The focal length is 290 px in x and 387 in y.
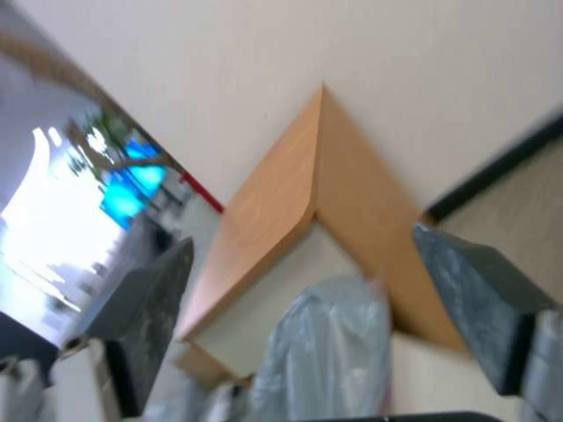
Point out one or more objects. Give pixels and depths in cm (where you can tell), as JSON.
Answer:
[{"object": "worktop", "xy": [281, 204], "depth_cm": 45.2}, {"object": "garbage bag", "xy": [329, 345]}]

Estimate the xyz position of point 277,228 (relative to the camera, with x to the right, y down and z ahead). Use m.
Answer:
(-0.009, 0.019, 0.419)

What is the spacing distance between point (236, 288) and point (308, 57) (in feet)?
1.304

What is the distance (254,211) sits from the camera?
0.572 meters

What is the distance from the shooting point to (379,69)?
1.981 ft

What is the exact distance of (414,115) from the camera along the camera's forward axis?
25.20 inches

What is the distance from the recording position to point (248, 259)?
453 millimetres

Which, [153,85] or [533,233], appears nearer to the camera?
[533,233]

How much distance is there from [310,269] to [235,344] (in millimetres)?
230

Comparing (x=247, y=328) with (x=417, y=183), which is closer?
(x=247, y=328)

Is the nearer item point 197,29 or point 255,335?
point 255,335

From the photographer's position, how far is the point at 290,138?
2.024 feet

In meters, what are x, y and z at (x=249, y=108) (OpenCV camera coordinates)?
(-0.082, -0.187, 0.695)

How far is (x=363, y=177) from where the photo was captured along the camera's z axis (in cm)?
53.5

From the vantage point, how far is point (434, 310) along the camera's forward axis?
0.508 m

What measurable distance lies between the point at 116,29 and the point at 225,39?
26.1 centimetres

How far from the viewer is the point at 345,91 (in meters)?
0.637

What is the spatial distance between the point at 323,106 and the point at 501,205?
1.510 ft
